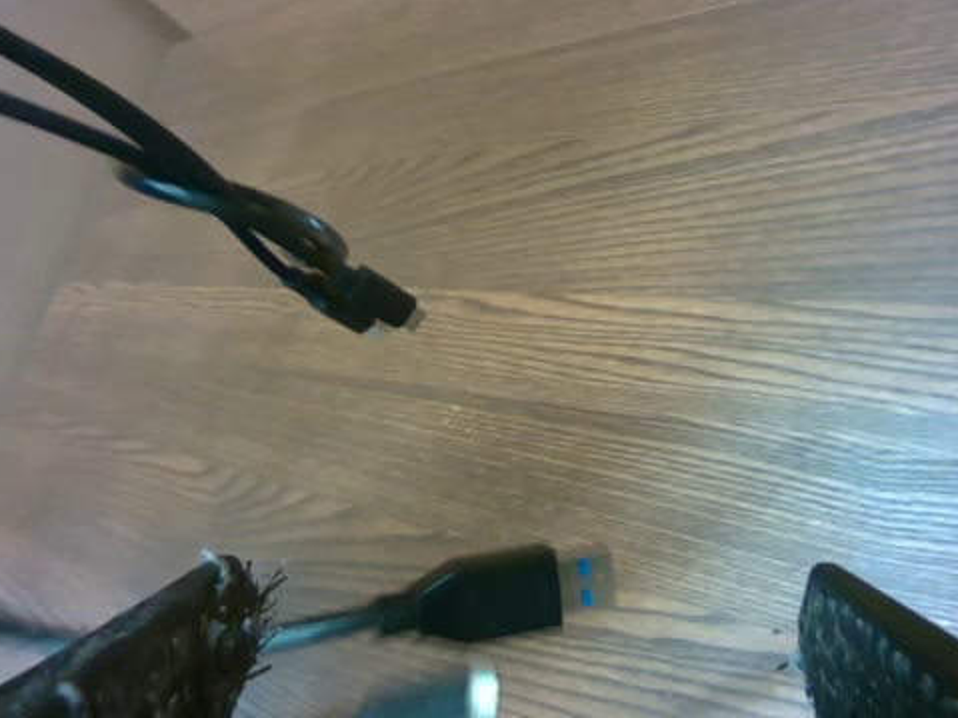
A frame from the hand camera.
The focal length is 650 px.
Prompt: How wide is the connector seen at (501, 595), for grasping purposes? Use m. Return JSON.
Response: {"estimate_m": 0.045}

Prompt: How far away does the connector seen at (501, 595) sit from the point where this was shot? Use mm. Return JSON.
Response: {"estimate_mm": 354}

